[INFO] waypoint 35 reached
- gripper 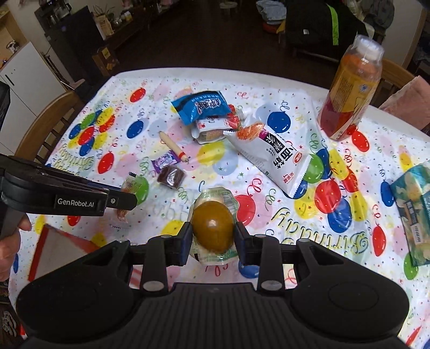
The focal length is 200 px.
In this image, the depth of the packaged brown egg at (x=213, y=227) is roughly 14 centimetres.
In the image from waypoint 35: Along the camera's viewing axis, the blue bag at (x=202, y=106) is 29 centimetres out.
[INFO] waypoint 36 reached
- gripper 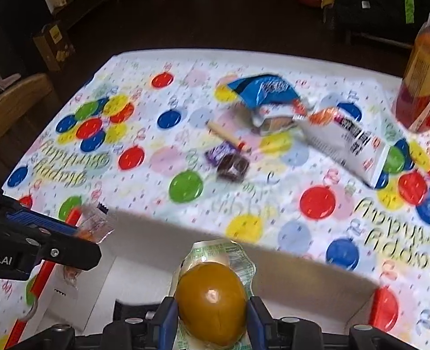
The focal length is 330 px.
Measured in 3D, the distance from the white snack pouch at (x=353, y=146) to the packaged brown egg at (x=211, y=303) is 33 centimetres.
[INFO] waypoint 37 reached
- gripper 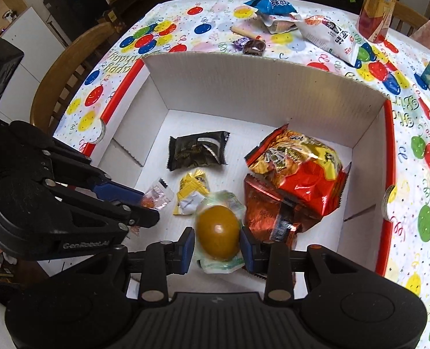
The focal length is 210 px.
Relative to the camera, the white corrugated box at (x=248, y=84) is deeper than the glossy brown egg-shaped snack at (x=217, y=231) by 8 centimetres.
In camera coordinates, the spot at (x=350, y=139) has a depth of 23 centimetres.
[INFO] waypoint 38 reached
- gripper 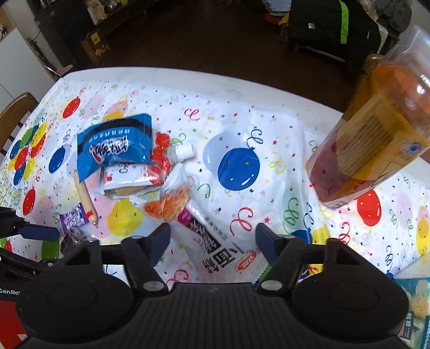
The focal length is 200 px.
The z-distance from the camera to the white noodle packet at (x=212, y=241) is 14 centimetres.
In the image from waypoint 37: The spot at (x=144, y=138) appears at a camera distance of 28 centimetres.
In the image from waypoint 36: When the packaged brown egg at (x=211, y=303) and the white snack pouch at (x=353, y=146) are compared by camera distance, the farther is the white snack pouch.
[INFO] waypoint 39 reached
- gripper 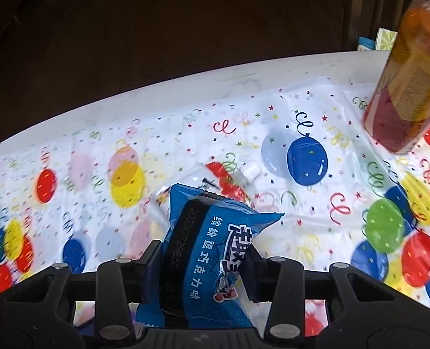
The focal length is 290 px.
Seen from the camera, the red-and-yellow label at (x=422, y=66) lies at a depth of 16 centimetres.
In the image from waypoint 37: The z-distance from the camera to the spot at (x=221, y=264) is 15 centimetres.
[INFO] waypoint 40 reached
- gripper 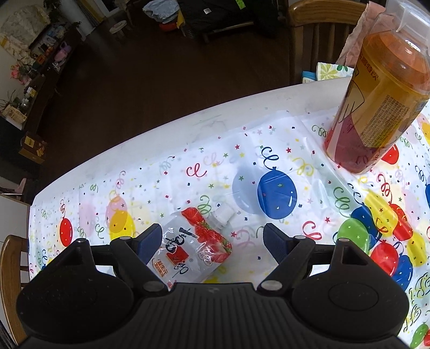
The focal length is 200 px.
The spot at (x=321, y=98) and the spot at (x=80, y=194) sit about 39 centimetres from each other.
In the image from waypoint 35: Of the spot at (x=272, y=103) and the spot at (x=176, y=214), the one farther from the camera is the spot at (x=272, y=103).
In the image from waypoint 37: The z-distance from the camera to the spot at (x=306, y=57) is 32 centimetres.
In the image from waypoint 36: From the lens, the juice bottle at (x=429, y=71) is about 36 centimetres away.
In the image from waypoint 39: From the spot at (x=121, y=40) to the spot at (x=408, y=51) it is 163 centimetres.
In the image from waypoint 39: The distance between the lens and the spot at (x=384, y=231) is 24 centimetres.
